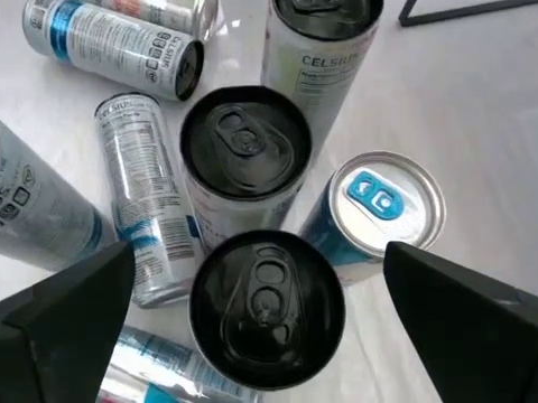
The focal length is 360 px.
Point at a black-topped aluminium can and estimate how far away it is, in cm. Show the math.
Location: (246, 138)
Edges: (186, 178), (311, 140)
Size in pixels = √((311 - 186)² + (178 - 140)²) = 131 px
Real size ≈ 5.4 cm
Depth = focal length × real size / size in pixels = 360 × 5.4 / 131 = 14.8 cm
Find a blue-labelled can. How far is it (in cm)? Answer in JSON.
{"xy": [380, 206], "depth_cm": 16.2}
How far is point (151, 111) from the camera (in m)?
0.283
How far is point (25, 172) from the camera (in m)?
0.167
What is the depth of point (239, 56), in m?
0.360
